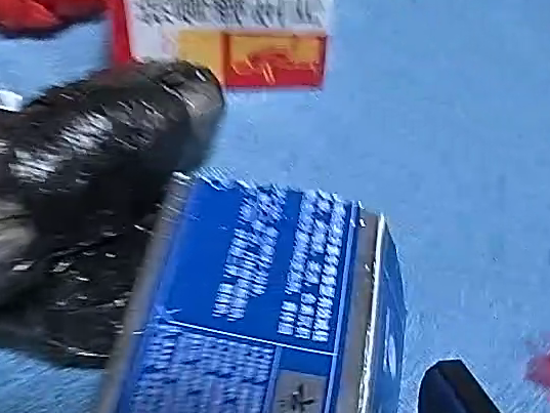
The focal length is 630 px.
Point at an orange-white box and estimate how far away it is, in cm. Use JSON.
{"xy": [226, 8], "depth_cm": 22.2}
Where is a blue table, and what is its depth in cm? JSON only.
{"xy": [503, 111], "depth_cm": 24.7}
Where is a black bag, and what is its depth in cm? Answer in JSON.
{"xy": [32, 193], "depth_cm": 16.5}
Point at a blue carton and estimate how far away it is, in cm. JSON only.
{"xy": [247, 367], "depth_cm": 11.5}
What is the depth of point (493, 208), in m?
0.216
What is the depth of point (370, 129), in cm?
24.2
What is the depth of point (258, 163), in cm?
23.3
